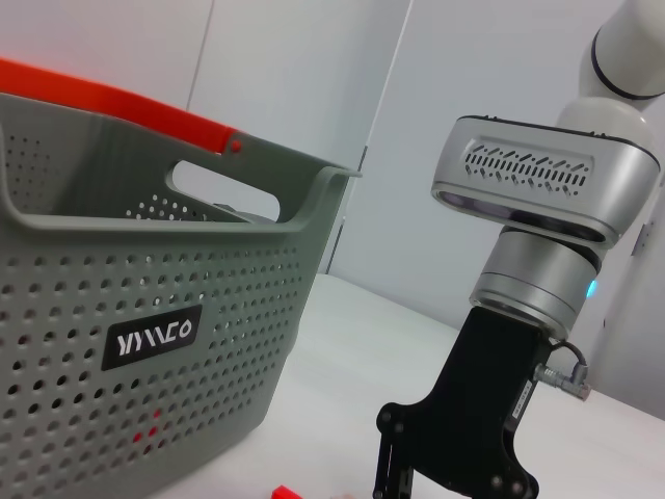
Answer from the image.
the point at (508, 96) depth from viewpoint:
34.7in.
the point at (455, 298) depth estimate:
36.3in.
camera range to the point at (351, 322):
30.6in.
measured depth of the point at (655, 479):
23.1in.
